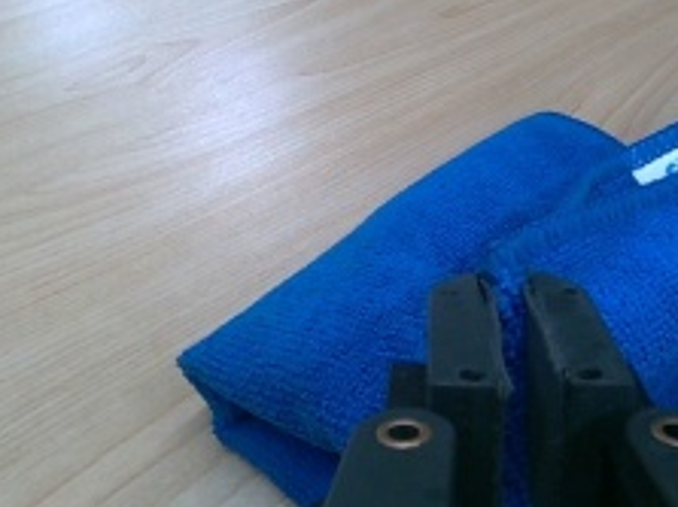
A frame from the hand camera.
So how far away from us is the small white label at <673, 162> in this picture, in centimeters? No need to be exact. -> 15
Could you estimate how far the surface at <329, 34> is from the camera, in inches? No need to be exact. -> 13
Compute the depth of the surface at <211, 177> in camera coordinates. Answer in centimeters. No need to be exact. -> 24
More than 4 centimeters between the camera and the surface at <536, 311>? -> Yes
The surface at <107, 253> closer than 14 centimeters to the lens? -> No
